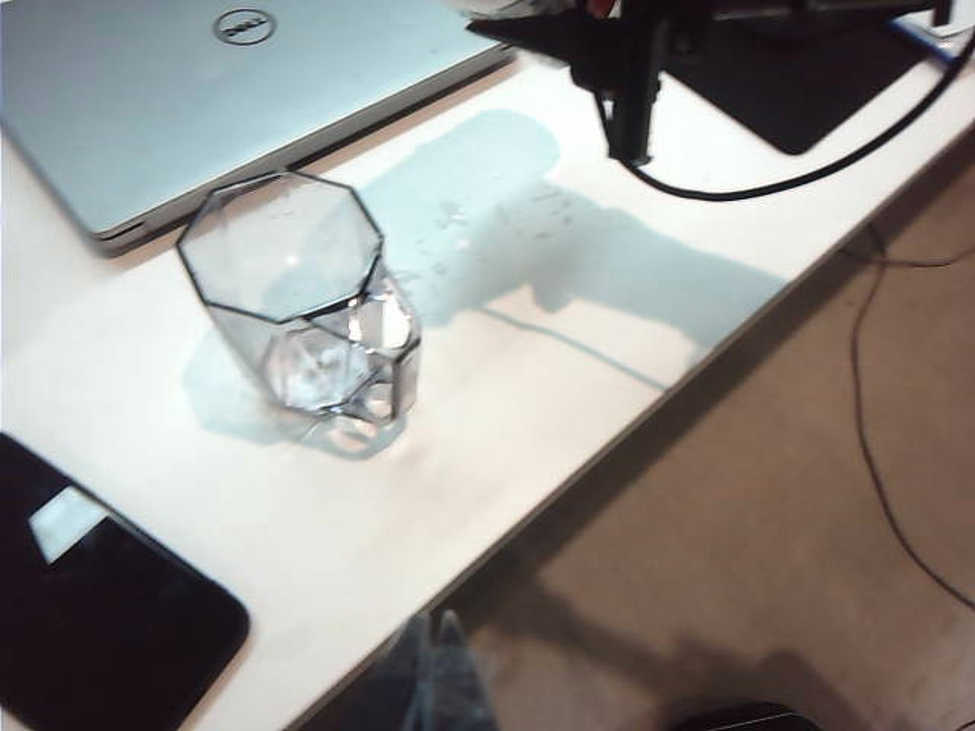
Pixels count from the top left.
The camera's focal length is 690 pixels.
If the gripper were to line up with the silver laptop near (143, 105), would it shift left or right?
a. left b. right
a

Which way should the end effector shift to line up with the black phone, left or right?
a. left b. right
a

